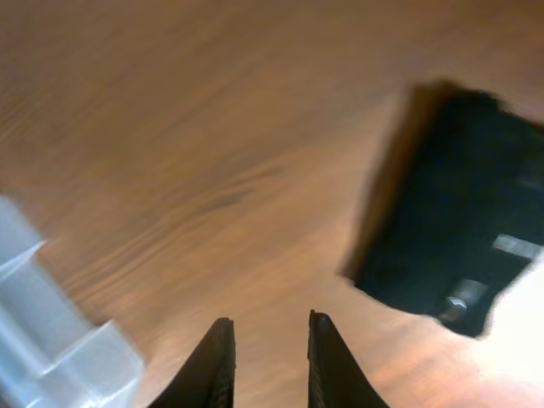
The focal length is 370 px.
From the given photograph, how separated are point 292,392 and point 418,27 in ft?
1.200

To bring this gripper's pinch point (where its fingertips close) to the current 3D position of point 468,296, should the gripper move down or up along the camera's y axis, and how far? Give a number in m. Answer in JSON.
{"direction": "down", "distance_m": 0.039}

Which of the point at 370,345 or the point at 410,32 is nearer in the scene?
the point at 410,32

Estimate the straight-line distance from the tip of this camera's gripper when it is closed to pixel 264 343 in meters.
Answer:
0.297

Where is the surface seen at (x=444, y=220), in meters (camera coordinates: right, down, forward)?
(0.135, 0.013, 0.292)

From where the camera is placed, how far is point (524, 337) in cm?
36.1

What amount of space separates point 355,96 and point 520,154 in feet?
0.441

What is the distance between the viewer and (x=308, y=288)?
36.0cm

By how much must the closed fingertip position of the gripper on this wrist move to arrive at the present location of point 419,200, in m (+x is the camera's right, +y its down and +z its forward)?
(0.124, -0.038, 0.209)

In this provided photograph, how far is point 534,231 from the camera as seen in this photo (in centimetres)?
28.8

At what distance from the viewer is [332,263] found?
35.5 cm

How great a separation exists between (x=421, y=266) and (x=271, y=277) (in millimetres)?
135

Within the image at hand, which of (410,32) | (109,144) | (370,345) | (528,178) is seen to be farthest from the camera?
(370,345)

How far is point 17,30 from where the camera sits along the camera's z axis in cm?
32.8

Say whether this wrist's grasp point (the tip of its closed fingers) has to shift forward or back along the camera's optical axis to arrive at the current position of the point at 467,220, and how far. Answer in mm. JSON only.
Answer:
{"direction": "forward", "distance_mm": 188}

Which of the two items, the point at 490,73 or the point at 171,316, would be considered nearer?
the point at 490,73

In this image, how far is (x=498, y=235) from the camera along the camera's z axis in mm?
284

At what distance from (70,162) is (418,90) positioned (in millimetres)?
329

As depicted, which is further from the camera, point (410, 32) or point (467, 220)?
point (410, 32)

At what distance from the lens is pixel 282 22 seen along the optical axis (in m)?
0.318

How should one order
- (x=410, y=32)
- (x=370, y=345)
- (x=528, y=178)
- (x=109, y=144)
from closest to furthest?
(x=528, y=178), (x=410, y=32), (x=109, y=144), (x=370, y=345)

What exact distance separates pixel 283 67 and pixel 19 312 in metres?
0.369

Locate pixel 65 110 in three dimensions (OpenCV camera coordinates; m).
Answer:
(-0.196, -0.089, 0.339)

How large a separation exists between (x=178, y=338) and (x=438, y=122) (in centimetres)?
31.8

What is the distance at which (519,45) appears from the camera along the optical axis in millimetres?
315

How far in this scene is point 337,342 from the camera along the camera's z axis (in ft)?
0.254

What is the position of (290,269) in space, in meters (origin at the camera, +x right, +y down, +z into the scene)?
(0.018, 0.063, 0.357)
